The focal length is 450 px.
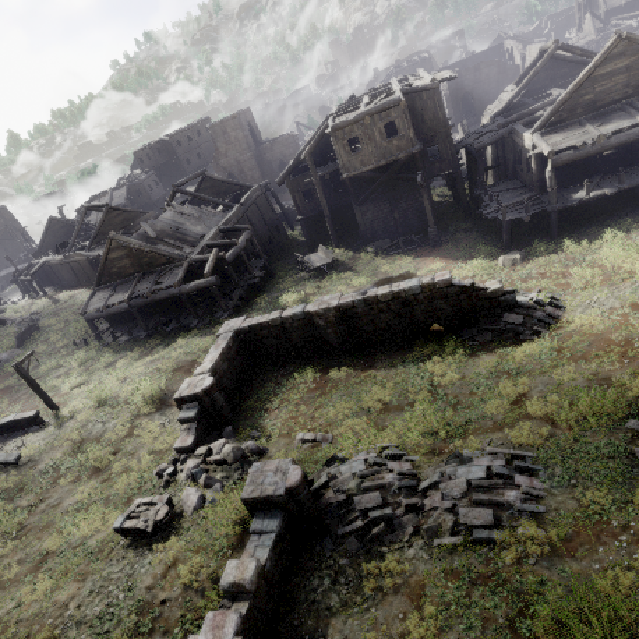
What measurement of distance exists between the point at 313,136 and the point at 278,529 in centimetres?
2943

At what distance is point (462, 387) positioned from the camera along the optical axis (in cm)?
1577

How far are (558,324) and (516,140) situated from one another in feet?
52.2

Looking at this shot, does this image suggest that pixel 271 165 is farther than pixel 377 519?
Yes

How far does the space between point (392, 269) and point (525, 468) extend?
18431mm

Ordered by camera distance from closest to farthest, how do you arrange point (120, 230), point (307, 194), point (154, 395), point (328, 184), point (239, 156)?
point (154, 395) < point (328, 184) < point (307, 194) < point (120, 230) < point (239, 156)

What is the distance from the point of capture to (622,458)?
33.9 ft

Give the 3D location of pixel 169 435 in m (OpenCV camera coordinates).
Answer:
(-6.34, 4.95, 18.26)

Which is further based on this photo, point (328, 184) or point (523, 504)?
point (328, 184)

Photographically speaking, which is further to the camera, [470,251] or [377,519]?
[470,251]

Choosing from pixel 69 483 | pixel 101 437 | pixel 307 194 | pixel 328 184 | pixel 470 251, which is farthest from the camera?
pixel 307 194

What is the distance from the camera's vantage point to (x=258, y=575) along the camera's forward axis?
934cm

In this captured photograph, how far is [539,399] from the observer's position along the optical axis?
1331 centimetres

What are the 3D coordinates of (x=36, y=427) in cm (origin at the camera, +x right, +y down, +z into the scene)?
(-1419, 546, 2156)

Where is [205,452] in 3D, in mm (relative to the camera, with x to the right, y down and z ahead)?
(-4071, 4785, 15425)

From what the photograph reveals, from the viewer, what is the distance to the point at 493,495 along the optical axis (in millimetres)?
10374

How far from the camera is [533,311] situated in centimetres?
1811

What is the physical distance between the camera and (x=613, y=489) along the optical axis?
380 inches

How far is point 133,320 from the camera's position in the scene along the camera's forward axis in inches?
1321

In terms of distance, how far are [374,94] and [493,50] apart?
4272cm

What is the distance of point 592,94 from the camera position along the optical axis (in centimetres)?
2448

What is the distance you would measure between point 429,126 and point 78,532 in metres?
29.7

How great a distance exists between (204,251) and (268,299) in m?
6.30
